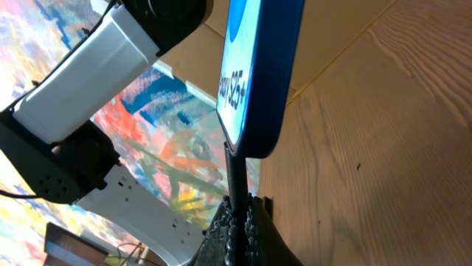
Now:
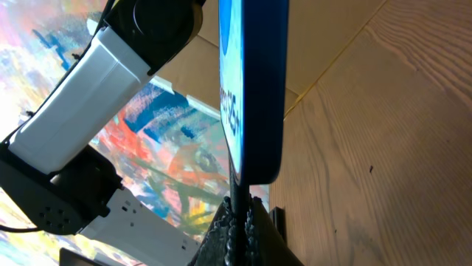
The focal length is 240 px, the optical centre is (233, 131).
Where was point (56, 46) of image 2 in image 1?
[57, 19]
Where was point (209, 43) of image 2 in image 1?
[214, 32]
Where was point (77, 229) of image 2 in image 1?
[73, 199]
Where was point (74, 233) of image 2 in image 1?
[70, 203]
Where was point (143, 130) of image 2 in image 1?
[139, 112]
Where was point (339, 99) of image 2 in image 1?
[335, 98]
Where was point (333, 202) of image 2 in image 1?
[320, 195]
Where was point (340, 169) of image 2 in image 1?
[329, 165]
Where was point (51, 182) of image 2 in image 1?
[53, 151]
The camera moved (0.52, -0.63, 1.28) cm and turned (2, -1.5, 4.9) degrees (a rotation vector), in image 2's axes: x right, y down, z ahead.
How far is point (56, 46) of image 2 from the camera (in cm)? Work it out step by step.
Match in image 1: (57, 19)
Lens distortion: small
With the camera's turn undone = (57, 19) rotated by (-2, 1.5, -4.9) degrees = (61, 46)
Disparity in x = 61 − 56 = 5 px, too small to triangulate
Depth by eye ≈ 84.3 cm
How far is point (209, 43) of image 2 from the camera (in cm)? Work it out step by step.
Match in image 1: (214, 32)
Lens distortion: small
With the camera's turn undone = (214, 32) rotated by (-2, 1.5, -4.9) degrees = (213, 44)
Disparity in x = 213 − 209 = 4 px, too small to triangulate
Depth by eye ≈ 74.0 cm
